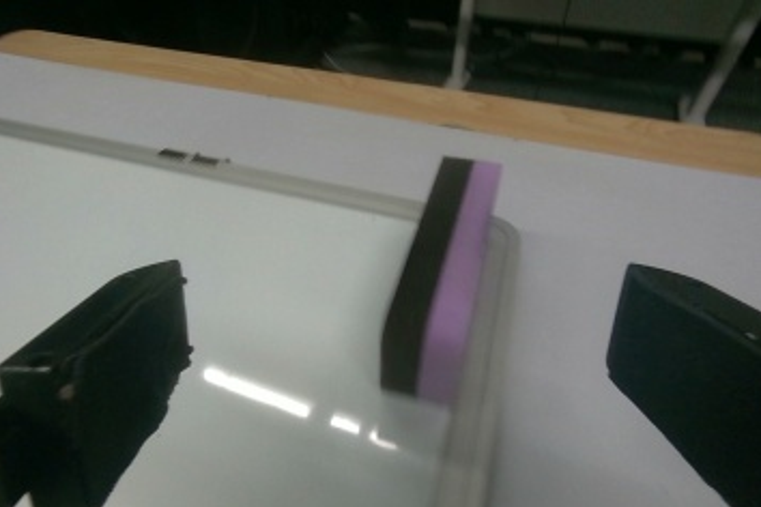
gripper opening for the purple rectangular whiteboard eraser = 2.8 centimeters
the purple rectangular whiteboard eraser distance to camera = 16.1 centimeters
